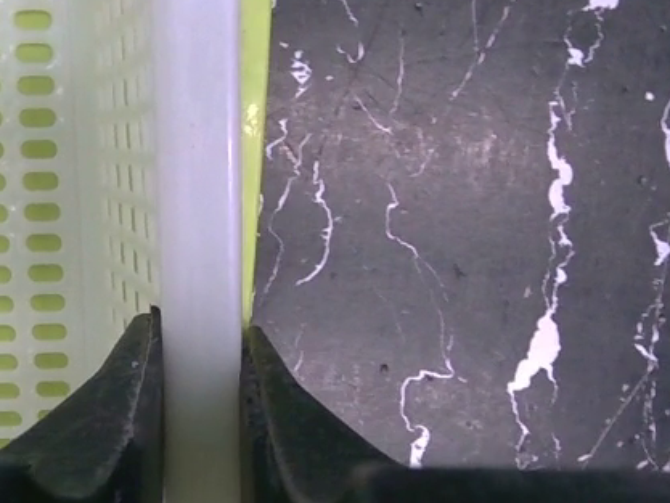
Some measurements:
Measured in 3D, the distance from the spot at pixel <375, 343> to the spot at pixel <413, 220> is 0.042 m.
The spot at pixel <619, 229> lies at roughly 0.249 m from the camera.
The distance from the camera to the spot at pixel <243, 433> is 0.107 m.
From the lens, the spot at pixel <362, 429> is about 0.242 m away.
